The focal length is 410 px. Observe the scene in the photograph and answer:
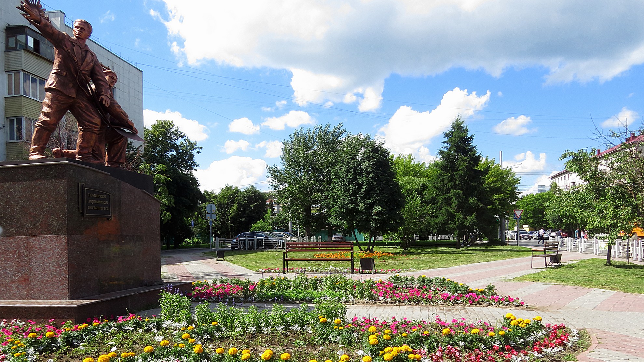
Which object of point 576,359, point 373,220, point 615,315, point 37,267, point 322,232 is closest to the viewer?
point 576,359

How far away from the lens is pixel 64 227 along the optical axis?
5.61 m

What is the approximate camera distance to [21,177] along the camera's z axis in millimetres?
5742

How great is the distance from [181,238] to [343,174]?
21.5 metres

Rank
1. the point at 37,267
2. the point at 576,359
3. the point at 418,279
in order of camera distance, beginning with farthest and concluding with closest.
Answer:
1. the point at 418,279
2. the point at 37,267
3. the point at 576,359

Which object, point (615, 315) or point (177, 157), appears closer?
point (615, 315)

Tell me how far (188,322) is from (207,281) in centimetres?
533

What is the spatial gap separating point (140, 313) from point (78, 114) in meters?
3.53

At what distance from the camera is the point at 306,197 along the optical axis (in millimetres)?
35500

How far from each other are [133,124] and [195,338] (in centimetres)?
482

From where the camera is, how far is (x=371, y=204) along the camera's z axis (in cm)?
2291

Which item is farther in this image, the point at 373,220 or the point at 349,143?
the point at 349,143

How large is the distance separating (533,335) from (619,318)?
2599 mm

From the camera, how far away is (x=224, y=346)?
4.56m

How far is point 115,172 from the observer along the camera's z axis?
715 centimetres

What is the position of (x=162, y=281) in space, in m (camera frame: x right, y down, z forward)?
(-3.08, 1.93, 7.94)

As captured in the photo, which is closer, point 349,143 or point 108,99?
point 108,99

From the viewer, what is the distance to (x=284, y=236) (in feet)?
115

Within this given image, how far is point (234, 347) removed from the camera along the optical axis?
13.7 ft

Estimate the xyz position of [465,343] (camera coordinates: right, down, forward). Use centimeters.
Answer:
(162, 183, 465)

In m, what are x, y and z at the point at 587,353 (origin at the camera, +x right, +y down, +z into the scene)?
(3.03, 1.96, 4.71)

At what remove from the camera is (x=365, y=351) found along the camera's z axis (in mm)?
4234

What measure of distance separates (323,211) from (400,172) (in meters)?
15.5
